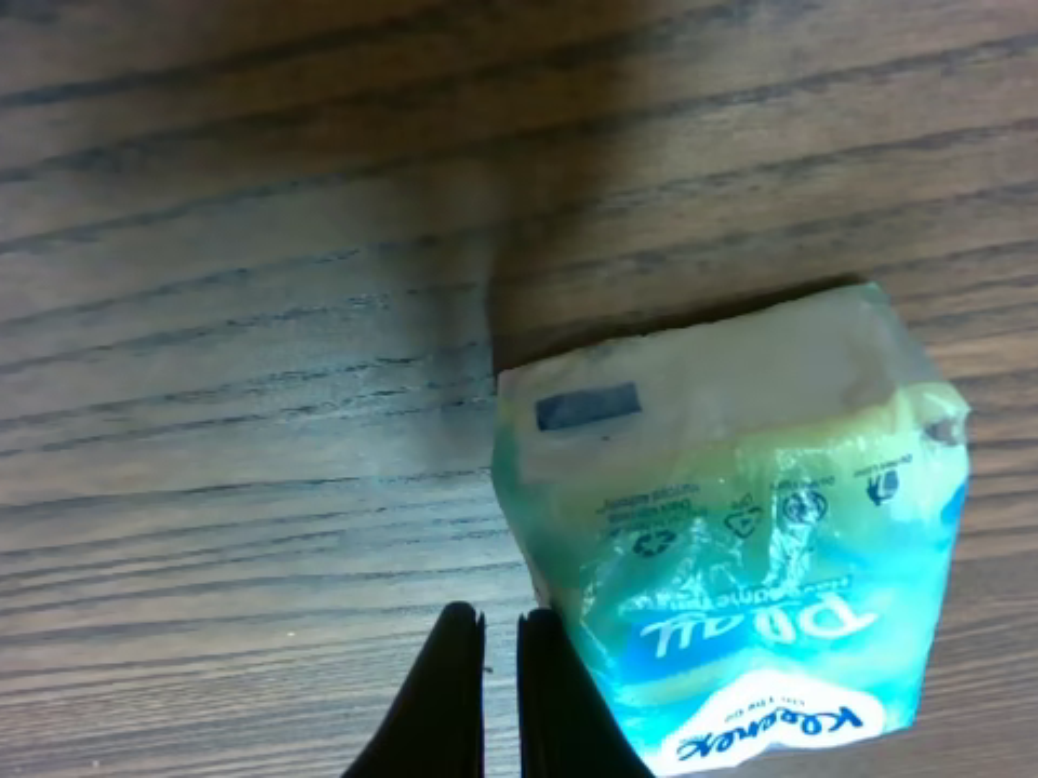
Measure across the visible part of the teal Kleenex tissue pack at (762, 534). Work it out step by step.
Real size ≈ 4.9 cm
Endpoints: (535, 586), (967, 488)
Size in pixels = √((967 − 535)² + (586 − 488)²) = 443 px
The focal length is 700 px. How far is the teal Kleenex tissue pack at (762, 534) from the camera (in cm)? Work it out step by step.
Distance from the camera = focal length × real size ÷ size in pixels = 700 × 4.9 ÷ 443 = 7.7 cm
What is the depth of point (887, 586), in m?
0.083
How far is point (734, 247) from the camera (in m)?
0.088
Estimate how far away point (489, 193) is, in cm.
8.1
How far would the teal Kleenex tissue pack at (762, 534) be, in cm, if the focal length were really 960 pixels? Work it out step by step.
Distance from the camera = focal length × real size ÷ size in pixels = 960 × 4.9 ÷ 443 = 10.6 cm
